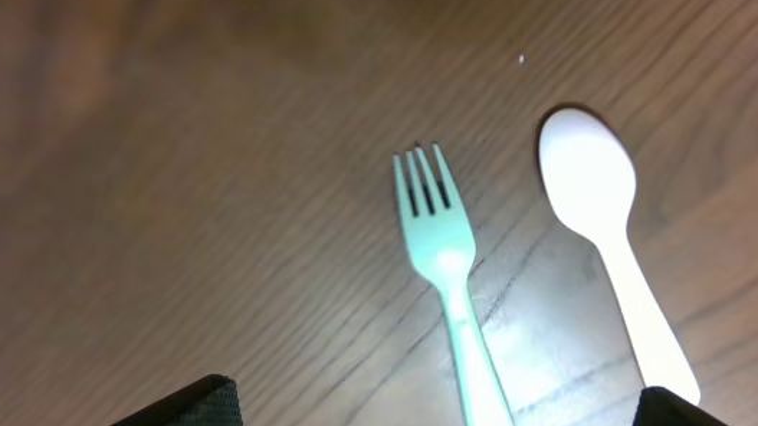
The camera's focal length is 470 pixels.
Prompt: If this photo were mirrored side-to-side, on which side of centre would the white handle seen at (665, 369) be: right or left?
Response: Left

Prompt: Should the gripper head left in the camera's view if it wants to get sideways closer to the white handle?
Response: No

